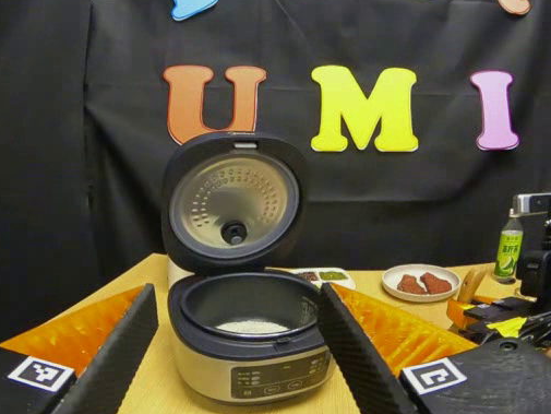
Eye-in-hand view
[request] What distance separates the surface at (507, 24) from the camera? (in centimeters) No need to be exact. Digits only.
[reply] 88
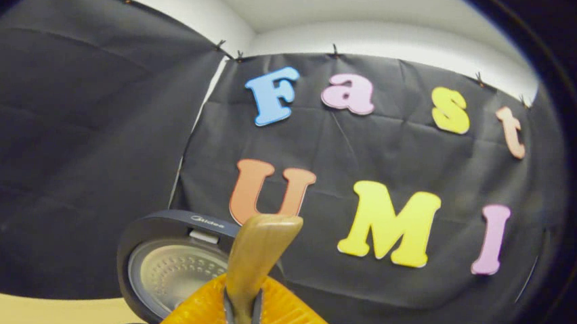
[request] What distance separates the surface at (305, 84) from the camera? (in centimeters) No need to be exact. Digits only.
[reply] 95
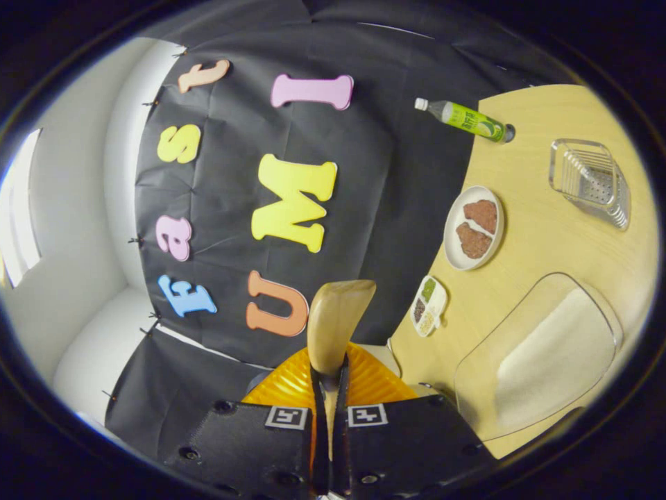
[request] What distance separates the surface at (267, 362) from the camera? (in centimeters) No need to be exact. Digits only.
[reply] 95
